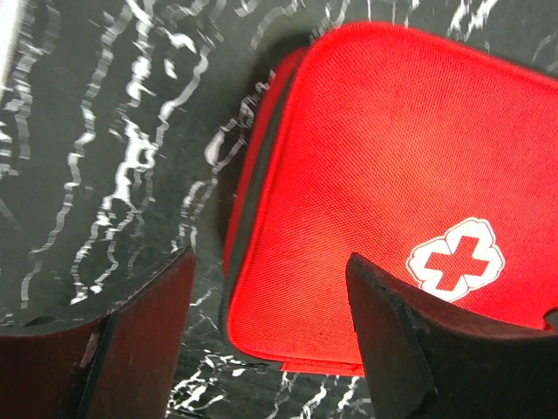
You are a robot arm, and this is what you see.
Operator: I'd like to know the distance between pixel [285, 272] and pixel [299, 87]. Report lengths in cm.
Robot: Approx. 10.4 cm.
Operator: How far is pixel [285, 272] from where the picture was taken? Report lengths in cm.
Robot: Approx. 20.4 cm.
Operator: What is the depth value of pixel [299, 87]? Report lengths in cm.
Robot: Approx. 17.1 cm.
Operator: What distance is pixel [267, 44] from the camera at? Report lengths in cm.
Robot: Approx. 24.1 cm.
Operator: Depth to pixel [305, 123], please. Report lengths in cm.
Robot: Approx. 17.6 cm.
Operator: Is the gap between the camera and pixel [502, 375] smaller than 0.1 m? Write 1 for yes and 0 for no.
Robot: 1
